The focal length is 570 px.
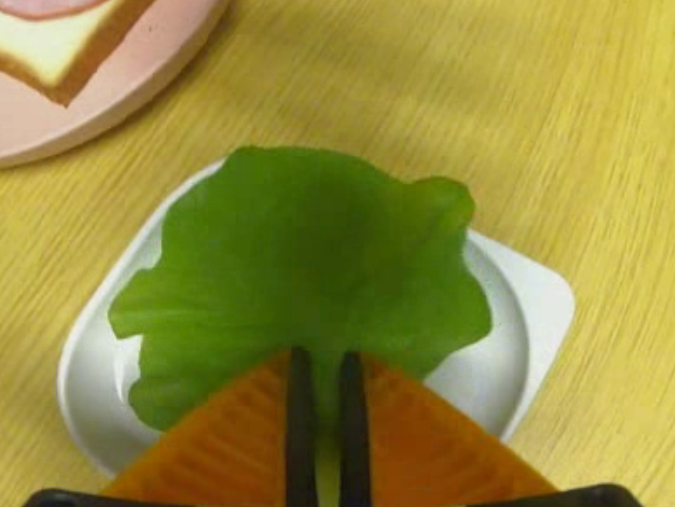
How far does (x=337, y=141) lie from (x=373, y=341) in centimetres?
9.0

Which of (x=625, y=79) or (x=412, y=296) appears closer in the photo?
(x=412, y=296)

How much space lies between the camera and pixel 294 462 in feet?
0.333

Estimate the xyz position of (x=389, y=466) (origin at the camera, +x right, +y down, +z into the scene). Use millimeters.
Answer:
(10, 47, 101)

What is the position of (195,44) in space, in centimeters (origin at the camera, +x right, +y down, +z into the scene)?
(-5.3, -8.7, 19.2)

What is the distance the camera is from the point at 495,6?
22.1 cm

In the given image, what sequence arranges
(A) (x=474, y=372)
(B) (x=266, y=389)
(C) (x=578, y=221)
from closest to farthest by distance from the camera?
(B) (x=266, y=389) < (A) (x=474, y=372) < (C) (x=578, y=221)

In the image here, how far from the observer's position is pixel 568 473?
0.589ft

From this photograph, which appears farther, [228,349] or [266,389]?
[228,349]

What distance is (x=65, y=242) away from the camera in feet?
0.630

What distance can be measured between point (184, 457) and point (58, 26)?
182 mm

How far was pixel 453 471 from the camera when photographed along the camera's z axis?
0.098 m

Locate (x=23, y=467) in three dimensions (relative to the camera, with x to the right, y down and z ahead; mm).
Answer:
(-112, 98, 174)

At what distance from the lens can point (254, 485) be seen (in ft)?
0.307

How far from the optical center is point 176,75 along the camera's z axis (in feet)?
0.684

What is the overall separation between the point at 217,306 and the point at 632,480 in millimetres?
166

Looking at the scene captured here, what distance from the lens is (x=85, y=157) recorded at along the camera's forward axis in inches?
7.83

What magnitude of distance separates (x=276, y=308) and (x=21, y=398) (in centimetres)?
11.0

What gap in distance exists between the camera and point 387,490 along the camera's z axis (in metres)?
0.093

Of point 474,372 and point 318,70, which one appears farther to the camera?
point 318,70

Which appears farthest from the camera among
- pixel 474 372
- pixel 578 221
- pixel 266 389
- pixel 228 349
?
pixel 578 221

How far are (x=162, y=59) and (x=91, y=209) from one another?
0.068 meters

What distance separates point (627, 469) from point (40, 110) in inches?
10.66
